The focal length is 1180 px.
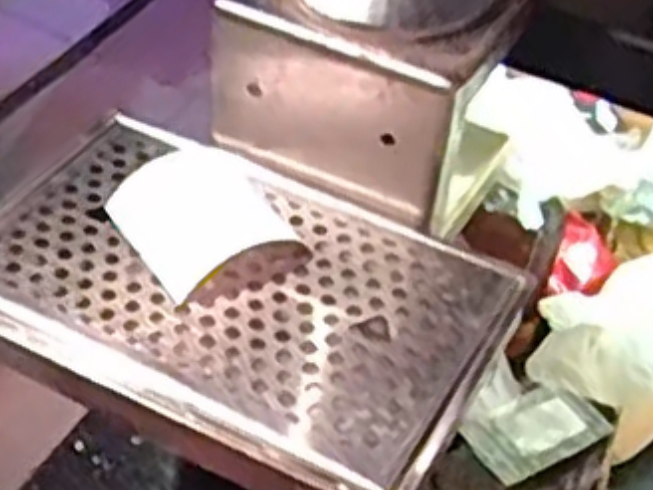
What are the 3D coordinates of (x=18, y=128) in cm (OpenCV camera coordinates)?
(-53.5, -20.3, 204.2)

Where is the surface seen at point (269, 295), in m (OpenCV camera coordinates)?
(-0.027, 0.024, 0.554)

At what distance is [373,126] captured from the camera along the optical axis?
57.4 centimetres

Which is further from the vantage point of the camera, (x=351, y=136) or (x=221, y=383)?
(x=351, y=136)

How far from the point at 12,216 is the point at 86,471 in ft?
0.856

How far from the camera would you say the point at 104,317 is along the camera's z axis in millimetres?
534

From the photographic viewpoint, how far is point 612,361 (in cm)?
79.8

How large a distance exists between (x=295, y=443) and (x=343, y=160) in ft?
0.552

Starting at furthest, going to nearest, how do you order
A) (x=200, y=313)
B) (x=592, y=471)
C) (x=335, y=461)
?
(x=592, y=471) > (x=200, y=313) > (x=335, y=461)

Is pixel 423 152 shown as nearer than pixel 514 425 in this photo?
Yes

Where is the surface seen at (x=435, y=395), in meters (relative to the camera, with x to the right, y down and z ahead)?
(0.047, 0.066, 0.513)

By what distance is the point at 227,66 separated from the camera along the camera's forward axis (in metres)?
0.596

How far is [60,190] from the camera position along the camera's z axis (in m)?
0.595

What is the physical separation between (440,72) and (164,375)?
18.9cm

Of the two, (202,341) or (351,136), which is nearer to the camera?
(202,341)

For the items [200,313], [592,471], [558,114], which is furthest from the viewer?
[558,114]

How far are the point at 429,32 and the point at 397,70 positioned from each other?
30mm

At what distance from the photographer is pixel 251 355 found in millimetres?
525

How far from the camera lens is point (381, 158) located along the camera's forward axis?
0.584 metres

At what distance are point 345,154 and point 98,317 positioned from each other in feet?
0.495

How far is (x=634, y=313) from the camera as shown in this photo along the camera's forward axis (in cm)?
82.6

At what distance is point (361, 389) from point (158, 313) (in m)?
0.103

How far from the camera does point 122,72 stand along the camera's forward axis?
6.423ft
